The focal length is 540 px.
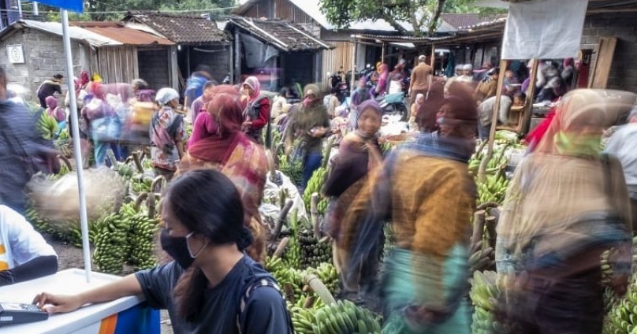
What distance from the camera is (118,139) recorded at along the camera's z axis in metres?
8.84

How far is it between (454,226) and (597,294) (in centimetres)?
88

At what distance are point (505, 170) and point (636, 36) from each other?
5060mm

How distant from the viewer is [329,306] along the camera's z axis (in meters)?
3.88

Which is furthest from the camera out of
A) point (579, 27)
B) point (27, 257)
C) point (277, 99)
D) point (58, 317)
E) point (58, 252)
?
point (277, 99)

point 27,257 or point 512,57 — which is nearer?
point 27,257

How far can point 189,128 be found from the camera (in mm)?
9919

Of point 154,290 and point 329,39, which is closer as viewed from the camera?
point 154,290

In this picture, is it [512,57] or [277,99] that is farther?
[277,99]

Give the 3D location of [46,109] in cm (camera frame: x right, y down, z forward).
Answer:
(-544, -114, 1043)

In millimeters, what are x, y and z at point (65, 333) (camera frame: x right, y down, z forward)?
(-831, 547, 1681)

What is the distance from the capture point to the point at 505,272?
3.66 metres

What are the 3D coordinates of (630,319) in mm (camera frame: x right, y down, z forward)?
(2421, 1204, 4338)

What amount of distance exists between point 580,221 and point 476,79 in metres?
13.8

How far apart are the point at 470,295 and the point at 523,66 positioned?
13503mm

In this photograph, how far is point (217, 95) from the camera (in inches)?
172

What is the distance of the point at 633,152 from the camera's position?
16.2 feet

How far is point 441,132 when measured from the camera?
282cm

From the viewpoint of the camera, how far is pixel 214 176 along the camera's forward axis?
5.99 ft

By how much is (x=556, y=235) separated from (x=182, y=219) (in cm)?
204

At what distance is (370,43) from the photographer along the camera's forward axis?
21.0 meters

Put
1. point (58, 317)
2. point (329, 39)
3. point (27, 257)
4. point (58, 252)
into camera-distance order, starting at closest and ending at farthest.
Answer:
point (58, 317), point (27, 257), point (58, 252), point (329, 39)

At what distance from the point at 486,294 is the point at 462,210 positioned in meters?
1.98
